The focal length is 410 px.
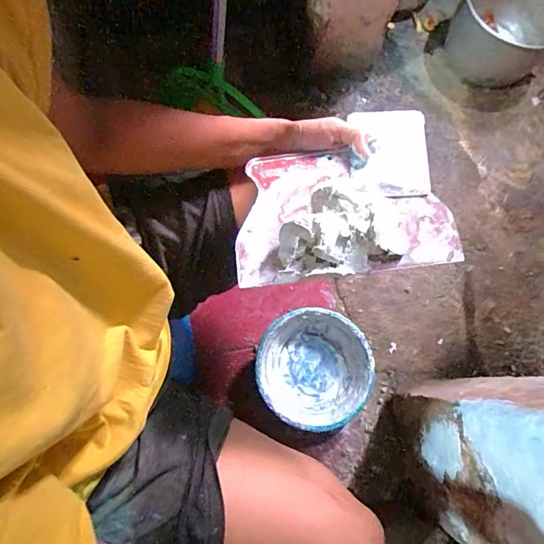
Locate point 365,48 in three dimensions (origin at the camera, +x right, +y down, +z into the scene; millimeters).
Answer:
(186, -447, 825)

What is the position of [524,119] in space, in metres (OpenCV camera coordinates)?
(0.586, -0.354, 0.960)

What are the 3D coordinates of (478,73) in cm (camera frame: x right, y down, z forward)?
(49.0, -47.3, 98.3)

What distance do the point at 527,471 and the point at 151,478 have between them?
36.8 cm

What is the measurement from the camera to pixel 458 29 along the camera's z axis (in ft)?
3.205

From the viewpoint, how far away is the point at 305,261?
408 millimetres

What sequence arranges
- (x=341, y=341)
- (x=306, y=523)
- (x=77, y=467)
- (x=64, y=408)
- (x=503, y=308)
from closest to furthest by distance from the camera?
(x=64, y=408), (x=77, y=467), (x=306, y=523), (x=341, y=341), (x=503, y=308)

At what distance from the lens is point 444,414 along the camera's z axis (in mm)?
519

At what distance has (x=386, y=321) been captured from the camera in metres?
0.807

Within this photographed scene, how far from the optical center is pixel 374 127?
0.449 metres

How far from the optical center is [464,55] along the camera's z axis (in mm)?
986

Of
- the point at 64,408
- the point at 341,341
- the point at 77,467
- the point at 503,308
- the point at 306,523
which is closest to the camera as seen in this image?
the point at 64,408

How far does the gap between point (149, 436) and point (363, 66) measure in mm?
819

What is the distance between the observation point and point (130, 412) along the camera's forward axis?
16.88 inches

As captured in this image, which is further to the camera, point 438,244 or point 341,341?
point 341,341

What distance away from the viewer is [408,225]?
1.322 ft

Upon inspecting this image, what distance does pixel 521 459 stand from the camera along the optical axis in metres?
0.353

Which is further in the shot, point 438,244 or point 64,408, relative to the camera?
point 438,244

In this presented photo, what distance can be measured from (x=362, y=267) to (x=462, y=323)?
1.786 feet

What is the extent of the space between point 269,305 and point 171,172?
0.396m

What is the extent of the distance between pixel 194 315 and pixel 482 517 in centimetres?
56.0

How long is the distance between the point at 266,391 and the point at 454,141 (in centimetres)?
68.7

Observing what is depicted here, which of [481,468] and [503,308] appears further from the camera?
[503,308]
